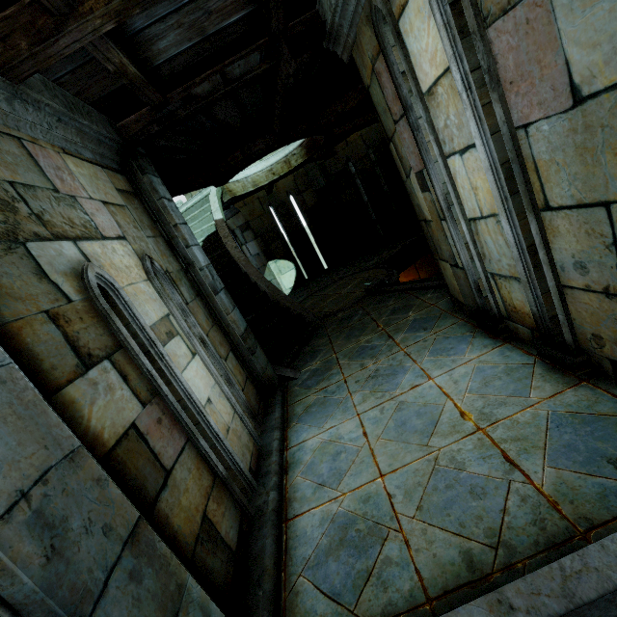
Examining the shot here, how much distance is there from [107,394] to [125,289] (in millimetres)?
1080

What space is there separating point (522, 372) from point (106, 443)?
3.46 m

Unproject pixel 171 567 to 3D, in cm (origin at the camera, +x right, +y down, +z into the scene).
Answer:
(-69, 130, 155)

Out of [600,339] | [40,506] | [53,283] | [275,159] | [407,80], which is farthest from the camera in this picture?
[275,159]

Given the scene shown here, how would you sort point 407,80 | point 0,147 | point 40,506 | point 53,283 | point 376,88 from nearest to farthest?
point 40,506 < point 53,283 < point 0,147 < point 407,80 < point 376,88

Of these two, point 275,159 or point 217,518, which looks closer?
point 217,518

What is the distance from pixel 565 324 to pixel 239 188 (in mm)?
8848

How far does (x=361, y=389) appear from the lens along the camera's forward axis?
13.2 ft

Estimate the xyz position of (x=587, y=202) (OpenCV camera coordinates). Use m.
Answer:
(1.74, -0.66, 1.92)

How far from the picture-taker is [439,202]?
11.6 ft

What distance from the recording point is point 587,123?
5.59 ft

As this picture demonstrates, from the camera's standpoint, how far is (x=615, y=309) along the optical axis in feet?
6.90

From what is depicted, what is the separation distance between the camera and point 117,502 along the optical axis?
1.45 metres

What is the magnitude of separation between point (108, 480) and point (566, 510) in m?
2.56

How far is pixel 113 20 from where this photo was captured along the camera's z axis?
88.4 inches

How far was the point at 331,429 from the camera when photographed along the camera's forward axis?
3596 millimetres

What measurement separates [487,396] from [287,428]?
2.38 metres

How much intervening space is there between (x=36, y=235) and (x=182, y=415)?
1.63 meters

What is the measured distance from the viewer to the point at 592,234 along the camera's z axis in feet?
6.55

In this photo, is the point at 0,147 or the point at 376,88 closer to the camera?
the point at 0,147

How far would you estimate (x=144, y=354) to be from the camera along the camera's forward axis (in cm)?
262

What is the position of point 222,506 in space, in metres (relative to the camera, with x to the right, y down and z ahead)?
(-0.70, 1.61, 2.50)

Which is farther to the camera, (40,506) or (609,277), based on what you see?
(609,277)
